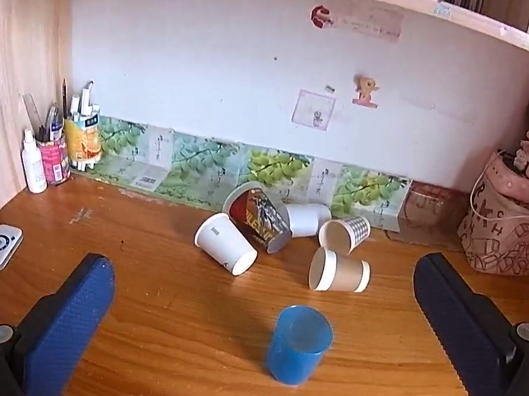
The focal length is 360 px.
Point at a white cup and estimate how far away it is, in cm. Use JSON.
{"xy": [218, 236], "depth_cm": 55.8}
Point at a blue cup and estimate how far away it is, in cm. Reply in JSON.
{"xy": [303, 336], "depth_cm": 36.4}
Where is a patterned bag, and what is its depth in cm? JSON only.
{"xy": [504, 236], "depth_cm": 57.9}
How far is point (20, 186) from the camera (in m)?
0.632
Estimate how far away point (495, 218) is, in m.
0.566
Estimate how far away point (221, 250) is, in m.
0.550
